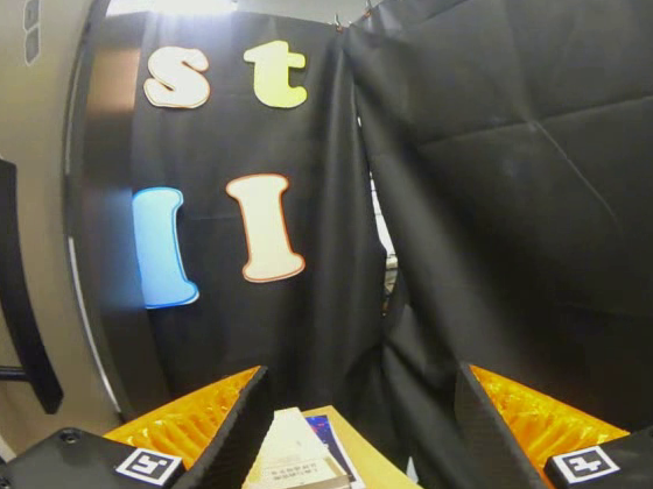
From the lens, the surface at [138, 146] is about 31.5 inches away.
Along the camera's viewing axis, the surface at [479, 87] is 25.8 inches out.
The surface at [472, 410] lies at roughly 4.5 inches from the camera.
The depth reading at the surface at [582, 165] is 19.2 inches.
